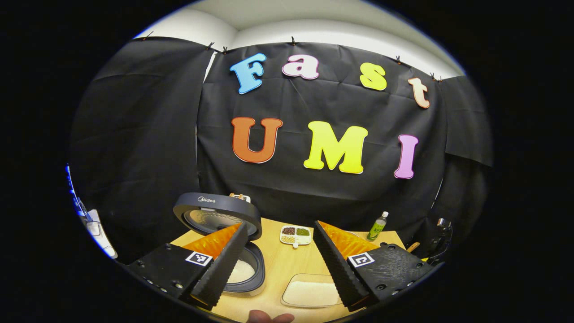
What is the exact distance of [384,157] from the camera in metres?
0.654

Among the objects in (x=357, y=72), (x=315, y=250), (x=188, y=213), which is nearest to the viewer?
(x=188, y=213)

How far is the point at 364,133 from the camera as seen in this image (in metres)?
0.680

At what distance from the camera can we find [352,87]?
2.067ft

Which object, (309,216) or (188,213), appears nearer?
(188,213)

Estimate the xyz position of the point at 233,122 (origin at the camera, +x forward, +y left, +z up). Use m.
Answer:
(0.797, 0.318, 0.282)

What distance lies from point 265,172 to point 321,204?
1.280ft

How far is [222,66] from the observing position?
28.17 inches

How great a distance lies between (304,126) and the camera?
74.9cm

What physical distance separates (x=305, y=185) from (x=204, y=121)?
77.7cm

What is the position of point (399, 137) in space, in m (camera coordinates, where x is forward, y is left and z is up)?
(0.611, -0.642, 0.162)

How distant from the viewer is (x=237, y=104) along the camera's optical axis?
78.0cm

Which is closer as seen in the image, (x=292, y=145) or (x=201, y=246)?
(x=201, y=246)

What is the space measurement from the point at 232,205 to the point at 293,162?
1.843 feet

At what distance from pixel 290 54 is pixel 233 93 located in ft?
1.525

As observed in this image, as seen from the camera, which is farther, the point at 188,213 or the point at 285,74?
the point at 285,74

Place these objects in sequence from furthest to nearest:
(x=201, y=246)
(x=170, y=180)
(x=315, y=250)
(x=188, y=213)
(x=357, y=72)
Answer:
(x=170, y=180) → (x=357, y=72) → (x=315, y=250) → (x=188, y=213) → (x=201, y=246)

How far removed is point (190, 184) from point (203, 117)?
1.665ft

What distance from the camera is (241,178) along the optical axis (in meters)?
0.840

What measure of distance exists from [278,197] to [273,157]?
0.880 ft

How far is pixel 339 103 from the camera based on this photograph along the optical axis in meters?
0.678

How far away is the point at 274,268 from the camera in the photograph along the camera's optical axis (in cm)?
39.6

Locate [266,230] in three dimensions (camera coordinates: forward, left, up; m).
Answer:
(0.645, 0.097, -0.387)
